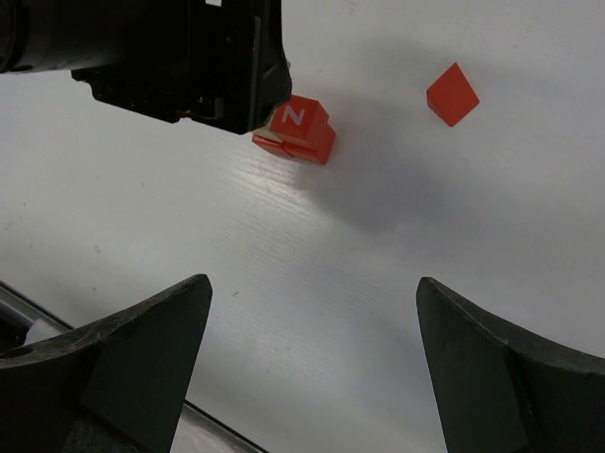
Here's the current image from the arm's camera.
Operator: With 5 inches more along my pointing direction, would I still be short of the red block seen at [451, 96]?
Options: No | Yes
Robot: Yes
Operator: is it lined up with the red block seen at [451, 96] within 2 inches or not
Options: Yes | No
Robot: No
